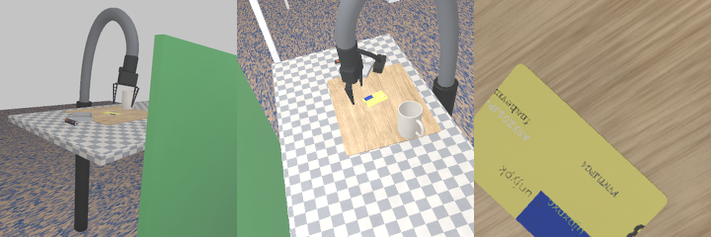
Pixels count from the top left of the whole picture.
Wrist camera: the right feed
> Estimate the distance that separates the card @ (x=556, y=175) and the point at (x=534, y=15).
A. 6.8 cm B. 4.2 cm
A
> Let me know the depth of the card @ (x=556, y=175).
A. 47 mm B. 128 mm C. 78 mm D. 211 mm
D
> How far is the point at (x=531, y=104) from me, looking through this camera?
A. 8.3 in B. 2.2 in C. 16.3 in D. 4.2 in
A
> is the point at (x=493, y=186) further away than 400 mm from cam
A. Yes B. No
B
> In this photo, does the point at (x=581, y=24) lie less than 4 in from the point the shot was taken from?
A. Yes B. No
B
